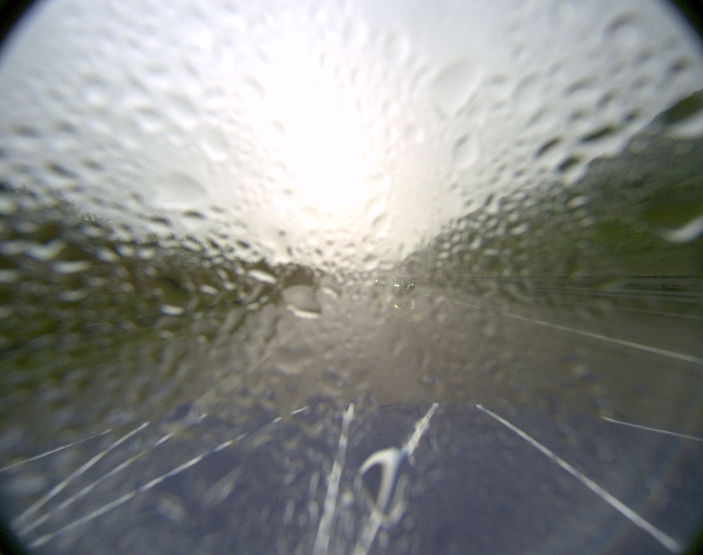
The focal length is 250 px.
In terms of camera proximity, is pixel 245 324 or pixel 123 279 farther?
pixel 123 279

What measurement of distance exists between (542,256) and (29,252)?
214 feet

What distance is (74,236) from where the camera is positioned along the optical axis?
12475 millimetres

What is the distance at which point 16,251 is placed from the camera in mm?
9743

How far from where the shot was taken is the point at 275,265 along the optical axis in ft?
153

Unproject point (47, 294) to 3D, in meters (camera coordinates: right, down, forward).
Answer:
(-10.46, 0.50, 8.46)

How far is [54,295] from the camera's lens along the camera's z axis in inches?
338

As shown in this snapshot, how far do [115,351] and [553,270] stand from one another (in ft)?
178

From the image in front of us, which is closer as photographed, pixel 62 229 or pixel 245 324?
pixel 245 324

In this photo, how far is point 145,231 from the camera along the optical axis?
1768 centimetres

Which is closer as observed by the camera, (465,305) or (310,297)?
(465,305)

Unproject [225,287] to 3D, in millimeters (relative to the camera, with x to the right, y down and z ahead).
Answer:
(-10064, 550, 19450)

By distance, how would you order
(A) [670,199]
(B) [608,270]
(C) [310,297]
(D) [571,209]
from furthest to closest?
(D) [571,209] > (A) [670,199] > (B) [608,270] > (C) [310,297]

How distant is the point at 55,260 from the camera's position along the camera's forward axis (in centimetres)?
1064

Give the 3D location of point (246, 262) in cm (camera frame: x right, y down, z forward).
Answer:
(-1505, -256, 3492)

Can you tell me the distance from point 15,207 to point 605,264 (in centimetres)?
5362

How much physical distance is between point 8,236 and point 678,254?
51.8 meters

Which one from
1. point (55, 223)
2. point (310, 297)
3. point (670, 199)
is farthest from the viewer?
point (670, 199)

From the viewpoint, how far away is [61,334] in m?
7.42

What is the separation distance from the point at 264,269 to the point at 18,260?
26.9 meters

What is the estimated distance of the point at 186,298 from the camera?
13874mm

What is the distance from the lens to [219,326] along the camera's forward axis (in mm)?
9598

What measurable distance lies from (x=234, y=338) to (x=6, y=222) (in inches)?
447
